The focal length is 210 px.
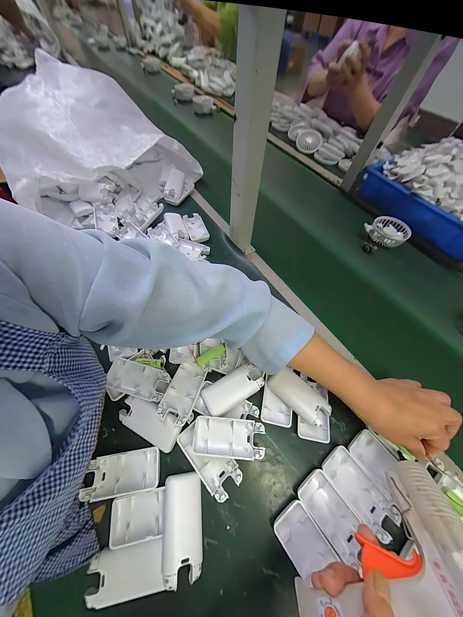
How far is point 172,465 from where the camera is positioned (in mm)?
285

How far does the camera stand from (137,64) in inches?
42.26

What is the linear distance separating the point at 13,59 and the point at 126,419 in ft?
5.94

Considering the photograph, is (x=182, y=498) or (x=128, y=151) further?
(x=128, y=151)

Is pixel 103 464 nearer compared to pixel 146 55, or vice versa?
pixel 103 464

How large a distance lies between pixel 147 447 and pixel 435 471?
397 millimetres

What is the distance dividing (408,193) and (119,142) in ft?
2.46

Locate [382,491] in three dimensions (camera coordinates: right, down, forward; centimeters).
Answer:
(19.5, 23.6, 26.6)

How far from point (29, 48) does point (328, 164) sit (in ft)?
5.27

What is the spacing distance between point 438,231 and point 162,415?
0.72 m

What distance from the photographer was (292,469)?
0.927 ft

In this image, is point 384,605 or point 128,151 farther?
point 128,151

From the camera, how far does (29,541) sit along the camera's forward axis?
0.18 m

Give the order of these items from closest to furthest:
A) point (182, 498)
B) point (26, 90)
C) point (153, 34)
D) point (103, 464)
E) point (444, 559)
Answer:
point (444, 559)
point (182, 498)
point (103, 464)
point (26, 90)
point (153, 34)

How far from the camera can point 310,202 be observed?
28.88 inches

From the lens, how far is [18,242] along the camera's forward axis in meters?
0.14

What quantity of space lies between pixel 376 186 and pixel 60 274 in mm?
747

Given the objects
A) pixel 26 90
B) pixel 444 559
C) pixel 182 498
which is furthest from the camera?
pixel 26 90

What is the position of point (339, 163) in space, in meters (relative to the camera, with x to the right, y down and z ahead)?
(0.380, -0.513, 0.726)

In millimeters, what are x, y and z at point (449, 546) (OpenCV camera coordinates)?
(194, 212, 183)

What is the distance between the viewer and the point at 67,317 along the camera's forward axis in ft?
0.57

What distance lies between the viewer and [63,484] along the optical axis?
0.670 feet

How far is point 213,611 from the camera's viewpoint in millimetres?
223
